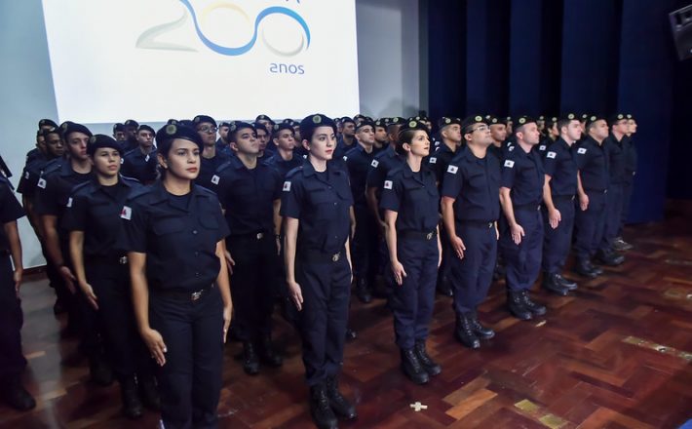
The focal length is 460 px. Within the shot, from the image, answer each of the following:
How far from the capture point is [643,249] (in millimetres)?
5164

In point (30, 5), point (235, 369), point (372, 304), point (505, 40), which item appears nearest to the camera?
point (235, 369)

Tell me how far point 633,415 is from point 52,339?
379 centimetres

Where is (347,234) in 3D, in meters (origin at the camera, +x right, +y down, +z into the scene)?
(0.01, 0.10, 2.33)

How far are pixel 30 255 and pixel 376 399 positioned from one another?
178 inches

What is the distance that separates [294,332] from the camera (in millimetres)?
3395

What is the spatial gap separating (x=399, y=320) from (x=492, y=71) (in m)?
6.24

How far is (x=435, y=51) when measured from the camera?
26.7 feet

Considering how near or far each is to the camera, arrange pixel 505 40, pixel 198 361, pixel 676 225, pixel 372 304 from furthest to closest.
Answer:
1. pixel 505 40
2. pixel 676 225
3. pixel 372 304
4. pixel 198 361

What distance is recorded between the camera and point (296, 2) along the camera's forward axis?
5.60m

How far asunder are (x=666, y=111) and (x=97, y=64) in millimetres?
6821

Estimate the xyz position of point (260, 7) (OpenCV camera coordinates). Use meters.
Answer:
(-0.98, -2.37, 5.33)

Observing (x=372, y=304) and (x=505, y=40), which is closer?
(x=372, y=304)

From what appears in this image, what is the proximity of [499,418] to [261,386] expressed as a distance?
4.24 feet

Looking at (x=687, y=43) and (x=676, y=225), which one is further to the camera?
(x=676, y=225)

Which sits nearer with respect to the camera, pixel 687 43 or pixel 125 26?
pixel 687 43

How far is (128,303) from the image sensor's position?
2.35 m

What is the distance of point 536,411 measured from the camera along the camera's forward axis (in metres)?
2.30

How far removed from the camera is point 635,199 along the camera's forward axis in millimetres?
6277

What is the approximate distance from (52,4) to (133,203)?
3.40 metres

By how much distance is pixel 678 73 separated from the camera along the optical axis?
701cm

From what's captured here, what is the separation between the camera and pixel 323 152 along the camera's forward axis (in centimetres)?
227

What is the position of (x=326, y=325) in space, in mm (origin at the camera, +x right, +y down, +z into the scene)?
(-98, 542, 2279)
